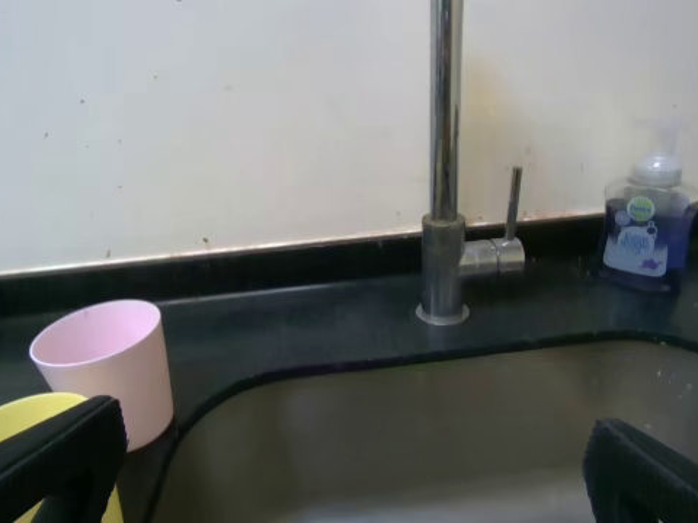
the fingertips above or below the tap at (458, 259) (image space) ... below
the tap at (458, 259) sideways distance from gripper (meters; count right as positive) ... +0.081
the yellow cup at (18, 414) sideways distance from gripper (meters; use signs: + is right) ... -0.190
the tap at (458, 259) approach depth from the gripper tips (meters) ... 0.339
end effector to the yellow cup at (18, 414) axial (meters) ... 0.089
